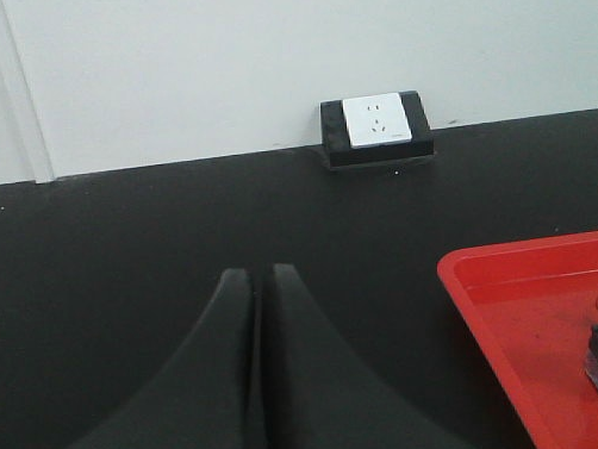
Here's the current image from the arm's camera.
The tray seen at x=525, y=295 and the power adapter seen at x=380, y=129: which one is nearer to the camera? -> The tray.
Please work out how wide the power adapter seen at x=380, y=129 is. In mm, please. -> 148 mm.
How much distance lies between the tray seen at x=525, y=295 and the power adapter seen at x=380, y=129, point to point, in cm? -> 34.8 cm.
